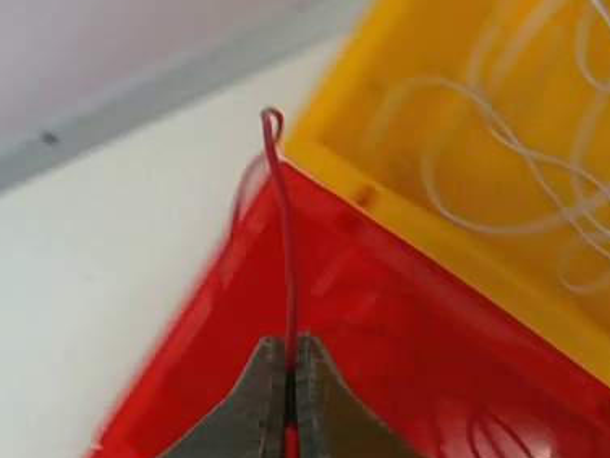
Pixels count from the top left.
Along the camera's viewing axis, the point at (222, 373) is 26.2 centimeters out.
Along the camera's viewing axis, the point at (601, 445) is 24.5 centimeters out.
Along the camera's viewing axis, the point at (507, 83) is 27.1 centimeters out.
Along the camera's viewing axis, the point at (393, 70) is 23.4 centimeters out.
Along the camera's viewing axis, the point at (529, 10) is 26.9 centimeters out.
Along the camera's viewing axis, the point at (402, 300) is 28.1 centimeters out.
